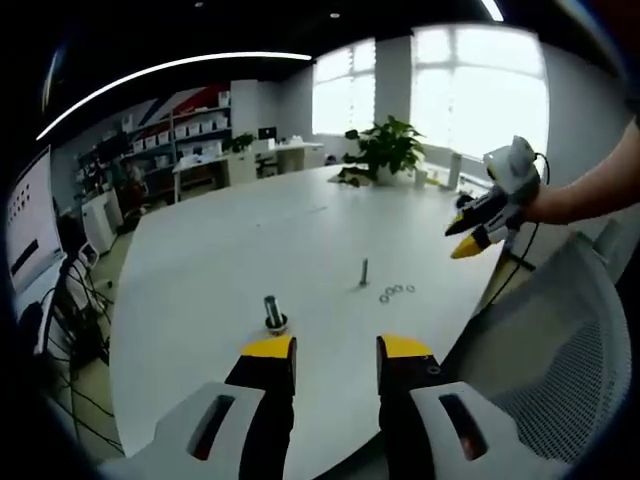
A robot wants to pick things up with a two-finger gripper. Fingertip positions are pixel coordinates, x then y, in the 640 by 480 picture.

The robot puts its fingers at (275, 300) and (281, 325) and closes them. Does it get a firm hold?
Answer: Yes

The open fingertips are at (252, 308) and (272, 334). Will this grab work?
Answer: No

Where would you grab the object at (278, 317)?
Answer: [[257, 304], [292, 320]]

